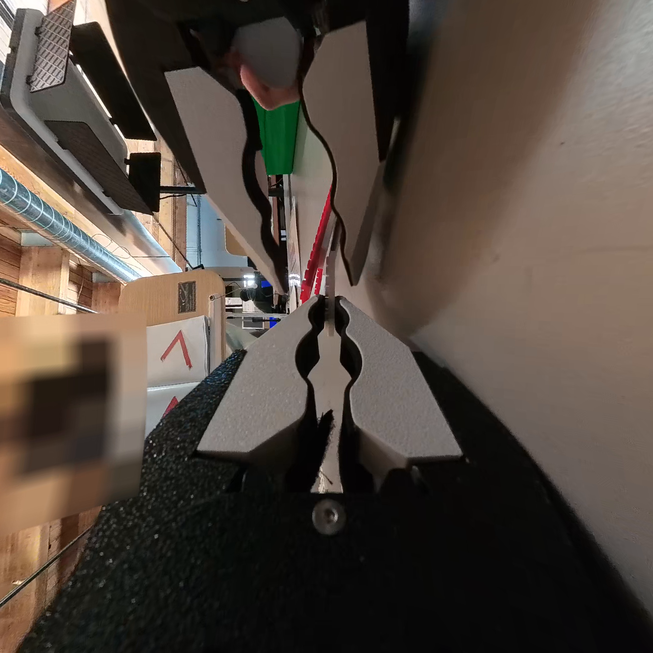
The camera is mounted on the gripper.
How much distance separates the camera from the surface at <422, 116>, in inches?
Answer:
4.0 inches.
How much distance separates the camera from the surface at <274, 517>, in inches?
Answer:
1.9 inches.
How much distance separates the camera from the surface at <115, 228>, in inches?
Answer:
146.0 inches.
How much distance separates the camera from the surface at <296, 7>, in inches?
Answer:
3.4 inches.
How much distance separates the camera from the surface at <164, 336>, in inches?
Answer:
21.9 inches.
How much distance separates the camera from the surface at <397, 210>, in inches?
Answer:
4.9 inches.
